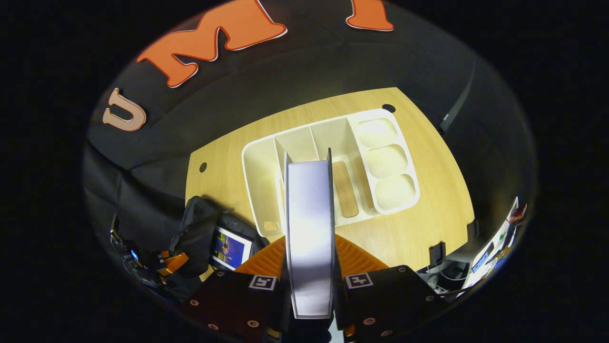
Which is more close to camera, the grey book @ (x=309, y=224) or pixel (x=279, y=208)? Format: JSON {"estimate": "grey book @ (x=309, y=224)"}
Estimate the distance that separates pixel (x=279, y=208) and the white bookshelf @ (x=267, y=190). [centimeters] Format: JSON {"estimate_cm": 7.7}
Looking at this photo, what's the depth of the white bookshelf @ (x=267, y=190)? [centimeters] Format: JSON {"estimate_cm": 41.9}
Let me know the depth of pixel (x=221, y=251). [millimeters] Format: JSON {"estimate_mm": 409}
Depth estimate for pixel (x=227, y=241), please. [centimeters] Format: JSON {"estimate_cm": 41.0}
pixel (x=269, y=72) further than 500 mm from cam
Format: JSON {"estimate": false}
